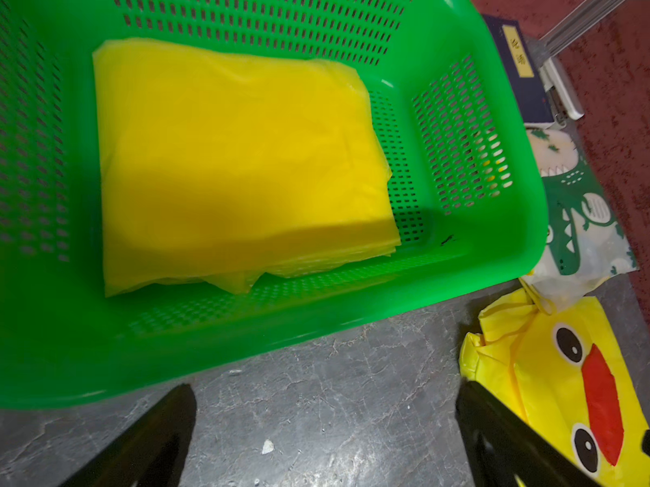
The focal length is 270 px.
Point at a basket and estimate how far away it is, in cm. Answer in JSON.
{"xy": [41, 343], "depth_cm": 10.3}
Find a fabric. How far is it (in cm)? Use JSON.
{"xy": [588, 252], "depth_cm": 34.8}
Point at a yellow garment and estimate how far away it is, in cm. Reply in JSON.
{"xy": [246, 173], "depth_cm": 20.7}
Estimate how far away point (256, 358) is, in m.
0.209
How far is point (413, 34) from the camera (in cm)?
27.9
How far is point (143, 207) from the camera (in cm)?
17.8
